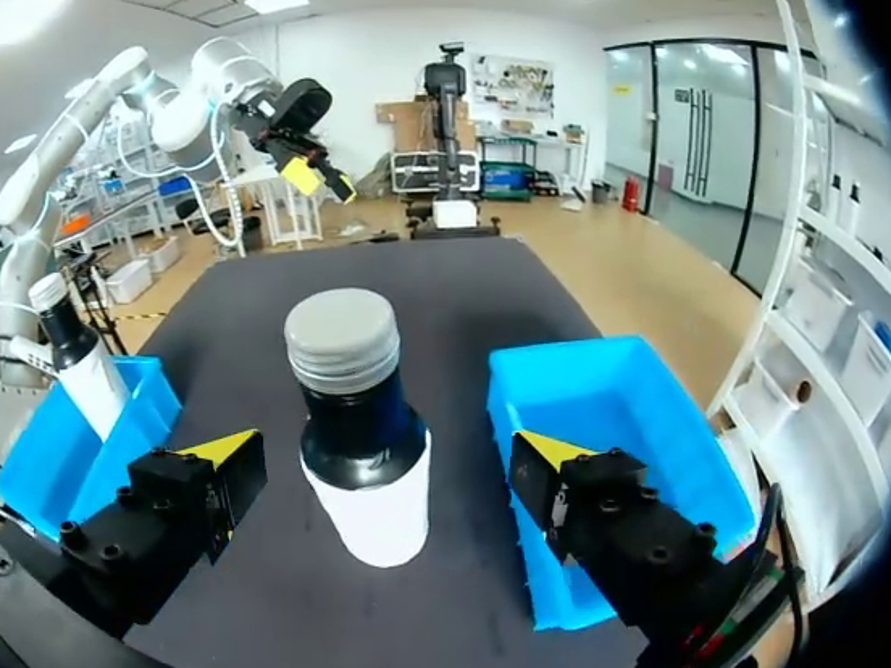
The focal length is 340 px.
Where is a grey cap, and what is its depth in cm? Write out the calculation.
Pixel: (341, 331)
Edge pixels: (287, 352), (397, 331)
Apparent size = sqrt((397 - 287)**2 + (352 - 331)**2) = 112 px
Physical size ~ 3.8 cm
Depth = focal length * physical size / apparent size = 340 * 3.8 / 112 = 11.5 cm
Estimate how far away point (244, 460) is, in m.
0.090
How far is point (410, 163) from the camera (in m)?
3.369
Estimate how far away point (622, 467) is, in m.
0.063
